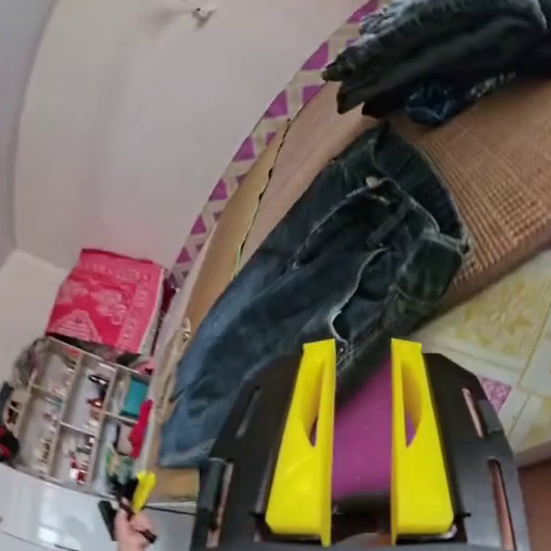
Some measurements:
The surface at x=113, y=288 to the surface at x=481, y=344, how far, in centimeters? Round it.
Approximately 424 cm.

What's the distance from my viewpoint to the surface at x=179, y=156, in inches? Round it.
That's 120 in.

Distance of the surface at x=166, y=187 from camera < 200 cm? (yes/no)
No.

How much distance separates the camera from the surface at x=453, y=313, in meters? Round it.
Estimated at 0.30 m.

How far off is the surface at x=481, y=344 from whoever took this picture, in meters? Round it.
0.25 m or so.

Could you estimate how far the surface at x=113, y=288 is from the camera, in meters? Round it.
About 3.80 m from the camera.

